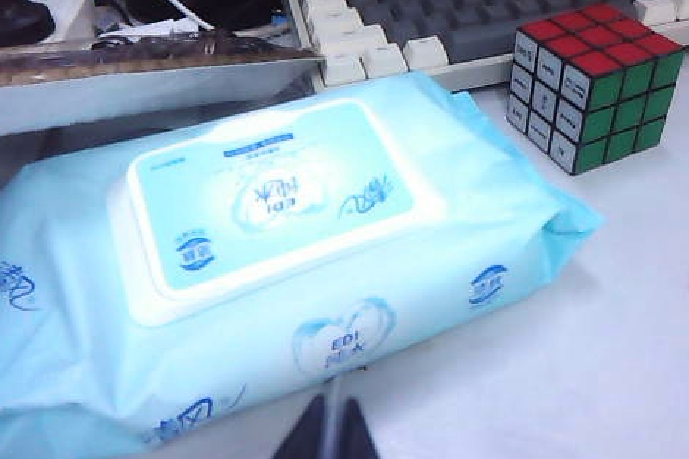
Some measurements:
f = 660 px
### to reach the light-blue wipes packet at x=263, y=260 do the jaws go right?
no

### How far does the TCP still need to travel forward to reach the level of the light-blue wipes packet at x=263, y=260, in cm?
11

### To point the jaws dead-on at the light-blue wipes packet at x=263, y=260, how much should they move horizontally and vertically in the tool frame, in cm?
left 4, down 6

